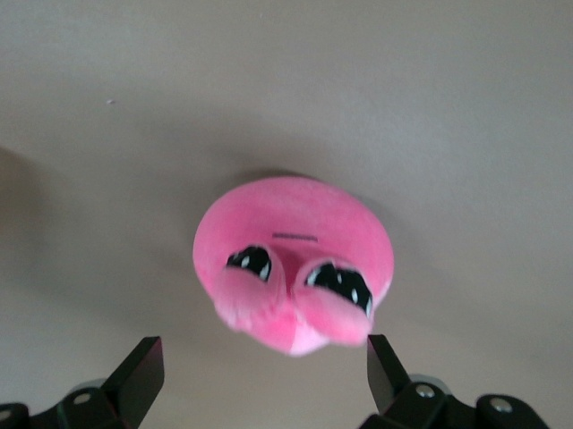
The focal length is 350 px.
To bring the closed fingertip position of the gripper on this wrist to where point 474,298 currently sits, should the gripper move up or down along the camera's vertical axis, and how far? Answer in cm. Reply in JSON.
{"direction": "down", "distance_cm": 3.2}

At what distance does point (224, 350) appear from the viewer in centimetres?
43.2

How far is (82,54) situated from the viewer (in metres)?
0.367

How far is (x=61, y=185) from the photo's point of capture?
15.88 inches

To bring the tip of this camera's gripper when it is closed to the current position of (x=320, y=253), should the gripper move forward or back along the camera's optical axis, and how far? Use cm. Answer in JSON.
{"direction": "forward", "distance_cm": 8.8}

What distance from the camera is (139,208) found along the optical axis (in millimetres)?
400

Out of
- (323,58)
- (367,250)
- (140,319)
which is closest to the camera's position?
(367,250)

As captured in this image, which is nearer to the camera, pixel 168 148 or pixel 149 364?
pixel 149 364

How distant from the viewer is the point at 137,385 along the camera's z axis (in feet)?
0.407

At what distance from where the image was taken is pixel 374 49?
1.110 feet

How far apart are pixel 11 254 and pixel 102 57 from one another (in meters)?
0.272

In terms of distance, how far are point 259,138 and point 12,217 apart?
322mm

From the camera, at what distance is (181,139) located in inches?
14.87

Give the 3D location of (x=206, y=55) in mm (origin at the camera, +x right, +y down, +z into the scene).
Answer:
(-85, -165, 355)

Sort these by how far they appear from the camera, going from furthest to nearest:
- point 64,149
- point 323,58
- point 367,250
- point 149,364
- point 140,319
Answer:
point 140,319
point 64,149
point 323,58
point 367,250
point 149,364

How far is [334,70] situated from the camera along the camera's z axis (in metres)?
0.346

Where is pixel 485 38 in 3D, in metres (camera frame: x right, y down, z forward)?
(0.187, -0.169, 0.326)

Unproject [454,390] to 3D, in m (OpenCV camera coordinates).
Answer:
(0.199, 0.210, 0.413)

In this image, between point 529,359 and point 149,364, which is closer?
point 149,364

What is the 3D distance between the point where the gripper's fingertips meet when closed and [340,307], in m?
0.065

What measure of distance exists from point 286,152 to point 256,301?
0.204 metres

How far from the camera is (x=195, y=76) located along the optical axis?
361 mm

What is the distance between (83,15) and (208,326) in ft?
1.218

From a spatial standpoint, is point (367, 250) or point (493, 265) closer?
point (367, 250)

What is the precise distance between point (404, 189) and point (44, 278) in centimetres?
44.9

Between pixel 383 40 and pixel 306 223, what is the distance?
0.672 feet

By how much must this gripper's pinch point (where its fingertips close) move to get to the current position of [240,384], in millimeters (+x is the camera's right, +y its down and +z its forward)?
(-51, 157, 277)
